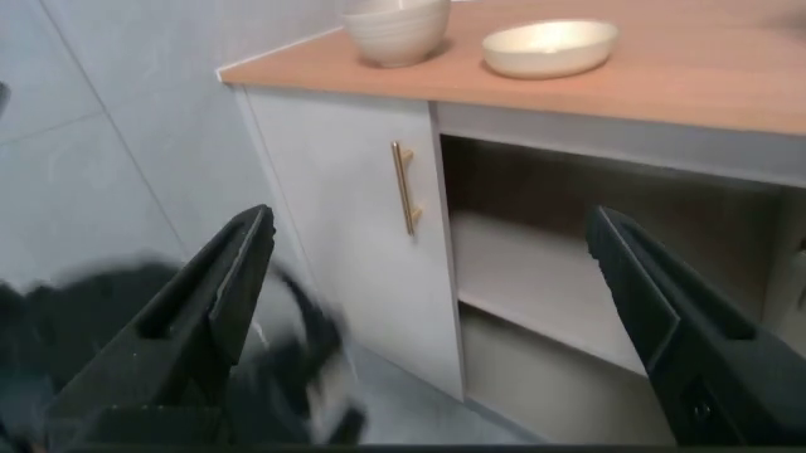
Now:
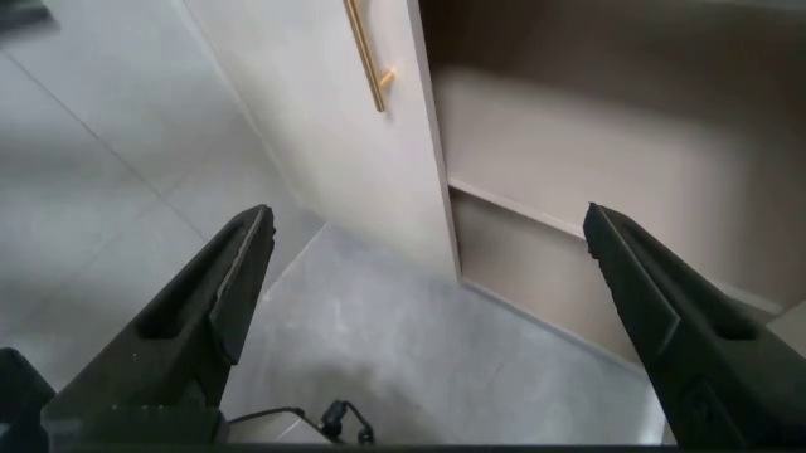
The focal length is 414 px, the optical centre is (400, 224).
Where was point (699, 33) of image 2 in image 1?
[651, 196]
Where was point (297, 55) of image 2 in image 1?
[350, 193]
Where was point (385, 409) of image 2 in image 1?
out of view
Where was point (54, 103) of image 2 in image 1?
[158, 215]
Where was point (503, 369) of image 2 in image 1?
out of view
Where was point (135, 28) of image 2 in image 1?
[229, 167]
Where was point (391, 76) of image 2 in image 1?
[419, 211]
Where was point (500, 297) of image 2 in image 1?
[502, 413]
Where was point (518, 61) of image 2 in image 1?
[513, 208]
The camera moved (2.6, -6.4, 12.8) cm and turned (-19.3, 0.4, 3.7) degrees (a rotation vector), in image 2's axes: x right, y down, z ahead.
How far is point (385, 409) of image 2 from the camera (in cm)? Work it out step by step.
Match in image 1: out of view, so can't triangulate
Depth by eye: about 83.3 cm
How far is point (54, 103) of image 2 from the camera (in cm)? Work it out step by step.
Match in image 1: (158, 215)
Lens distortion: small
With the camera's turn undone = (158, 215) rotated by (19.3, -0.4, -3.7) degrees = (134, 86)
Disparity in x = 134 - 54 = 80 px
Pixels from centre = 134 - 400 = -266 px
Depth = (focal length * move right - pixels from centre * move ahead) / disparity = (414 * 2.6 - (-266) * 12.8) / 80 = (1076.4 - (-3404.8)) / 80 = 4481.2 / 80 = 56.0 cm
